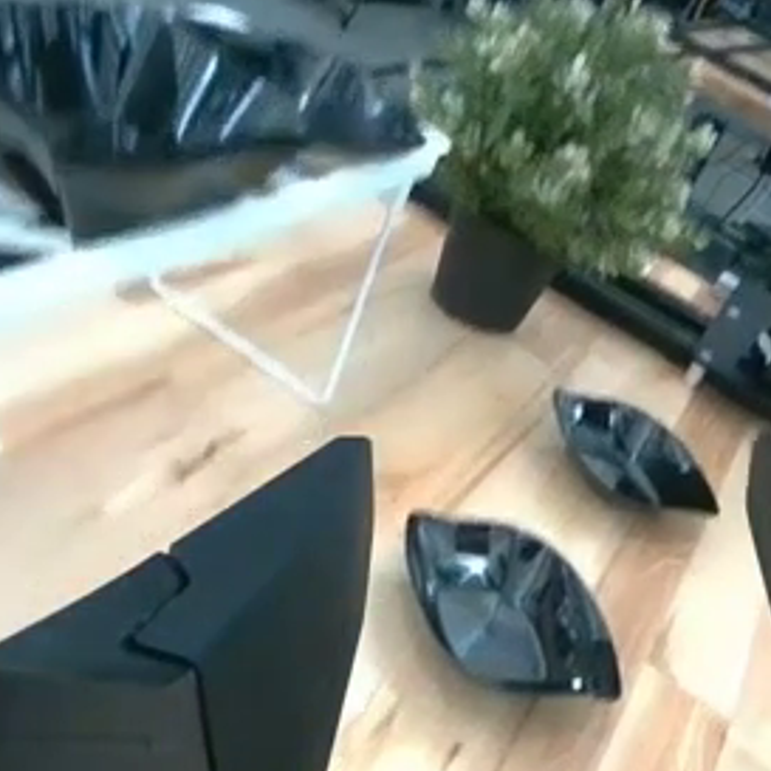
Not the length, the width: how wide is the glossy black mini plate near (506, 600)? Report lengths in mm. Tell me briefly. The true width of the glossy black mini plate near (506, 600) is 80 mm.
